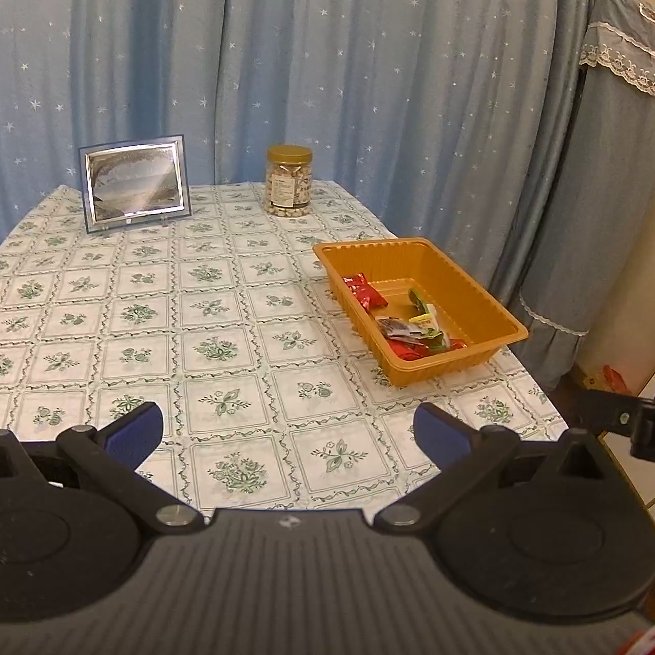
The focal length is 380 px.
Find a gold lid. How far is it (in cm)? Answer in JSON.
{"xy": [283, 153], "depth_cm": 74.7}
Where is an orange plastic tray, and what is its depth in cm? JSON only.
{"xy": [400, 264], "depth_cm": 62.4}
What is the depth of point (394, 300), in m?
0.59
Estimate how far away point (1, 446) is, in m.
0.07
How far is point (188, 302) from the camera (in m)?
0.54
